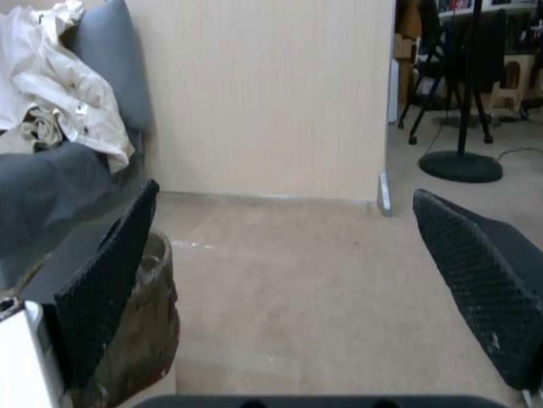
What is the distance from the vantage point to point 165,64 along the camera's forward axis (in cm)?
138.6

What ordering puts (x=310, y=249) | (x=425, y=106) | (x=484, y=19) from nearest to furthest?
(x=310, y=249), (x=484, y=19), (x=425, y=106)

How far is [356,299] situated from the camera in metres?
0.843

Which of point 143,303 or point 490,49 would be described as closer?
point 143,303

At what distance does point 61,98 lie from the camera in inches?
45.57

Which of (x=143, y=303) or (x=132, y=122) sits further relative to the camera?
(x=132, y=122)

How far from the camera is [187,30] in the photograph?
1.331 metres

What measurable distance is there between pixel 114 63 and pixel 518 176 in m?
2.006

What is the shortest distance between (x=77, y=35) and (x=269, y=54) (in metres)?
0.836

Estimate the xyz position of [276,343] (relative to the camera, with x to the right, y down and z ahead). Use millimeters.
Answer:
(11, 248, 718)

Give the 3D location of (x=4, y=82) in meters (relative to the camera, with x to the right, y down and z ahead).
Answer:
(-1.136, -0.386, 1.241)

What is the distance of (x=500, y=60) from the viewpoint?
1921 mm

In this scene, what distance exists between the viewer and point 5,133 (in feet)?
3.588

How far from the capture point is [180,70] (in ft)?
4.531

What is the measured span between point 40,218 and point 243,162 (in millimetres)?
809

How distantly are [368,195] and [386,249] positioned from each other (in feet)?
1.168

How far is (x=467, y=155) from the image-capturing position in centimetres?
174.7
